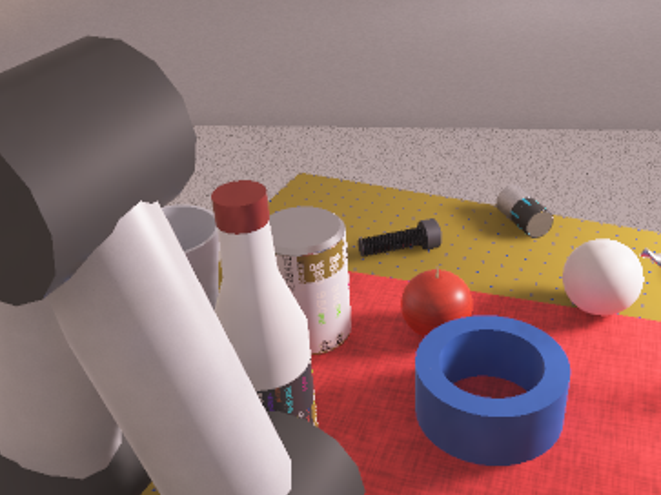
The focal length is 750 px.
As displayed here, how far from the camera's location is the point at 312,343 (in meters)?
0.63

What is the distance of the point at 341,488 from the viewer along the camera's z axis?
0.36m

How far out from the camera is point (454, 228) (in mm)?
807

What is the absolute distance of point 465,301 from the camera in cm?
62.5

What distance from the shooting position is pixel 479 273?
0.73m

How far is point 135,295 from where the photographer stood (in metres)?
0.29

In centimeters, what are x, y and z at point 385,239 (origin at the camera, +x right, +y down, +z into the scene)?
(5.5, -0.8, 75.3)

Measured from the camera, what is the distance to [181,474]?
1.029 feet

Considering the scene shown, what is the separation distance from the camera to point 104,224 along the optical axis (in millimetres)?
271

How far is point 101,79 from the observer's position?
27.7 centimetres
